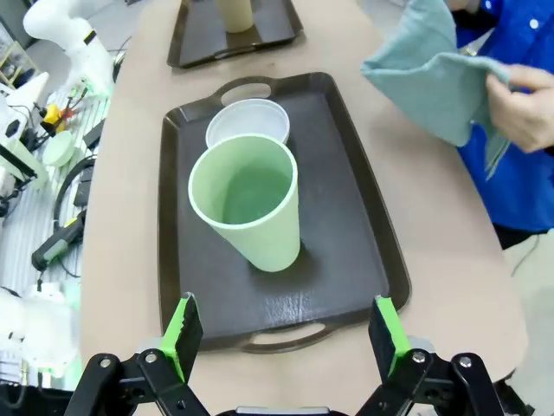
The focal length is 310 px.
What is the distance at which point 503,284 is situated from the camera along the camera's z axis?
318 mm

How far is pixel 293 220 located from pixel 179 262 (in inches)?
7.88

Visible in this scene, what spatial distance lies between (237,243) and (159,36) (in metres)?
0.703

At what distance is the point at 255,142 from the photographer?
10.18 inches

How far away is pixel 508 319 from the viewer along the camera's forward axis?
29.8 cm

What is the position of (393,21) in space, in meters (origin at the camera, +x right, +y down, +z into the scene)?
(0.848, -1.452, 1.937)

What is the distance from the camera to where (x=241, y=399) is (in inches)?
12.30

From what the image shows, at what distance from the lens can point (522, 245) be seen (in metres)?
1.155

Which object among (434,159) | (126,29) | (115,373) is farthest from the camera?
(126,29)

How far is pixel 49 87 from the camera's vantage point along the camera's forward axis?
2.375m

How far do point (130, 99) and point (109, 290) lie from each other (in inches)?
15.76

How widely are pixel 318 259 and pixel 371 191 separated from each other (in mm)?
107

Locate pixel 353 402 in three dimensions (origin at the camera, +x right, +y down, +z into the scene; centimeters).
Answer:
(8.0, 20.4, 29.4)

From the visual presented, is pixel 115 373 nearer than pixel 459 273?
Yes

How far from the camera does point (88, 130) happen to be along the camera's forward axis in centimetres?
77.8

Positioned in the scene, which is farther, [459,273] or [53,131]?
[53,131]

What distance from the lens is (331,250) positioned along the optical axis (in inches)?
14.60

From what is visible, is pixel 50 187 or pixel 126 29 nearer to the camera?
pixel 50 187

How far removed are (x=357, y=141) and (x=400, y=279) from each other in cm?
19.0

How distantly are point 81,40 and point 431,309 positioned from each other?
1.052m

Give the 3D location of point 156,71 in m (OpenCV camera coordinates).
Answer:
(-0.273, -0.316, 0.605)

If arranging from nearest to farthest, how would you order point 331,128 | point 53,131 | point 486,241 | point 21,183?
point 486,241, point 331,128, point 21,183, point 53,131

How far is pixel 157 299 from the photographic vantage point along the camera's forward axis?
1.247 feet
